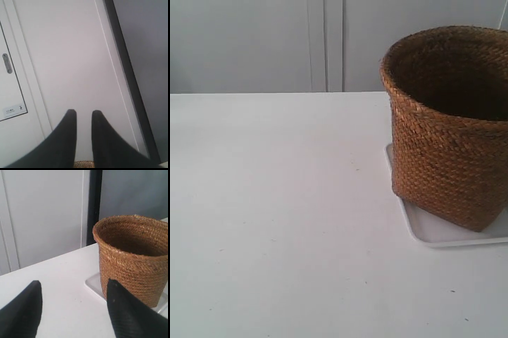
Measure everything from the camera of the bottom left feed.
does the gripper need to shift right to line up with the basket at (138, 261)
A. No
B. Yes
B
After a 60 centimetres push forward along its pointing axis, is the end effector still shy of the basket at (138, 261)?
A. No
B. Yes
A
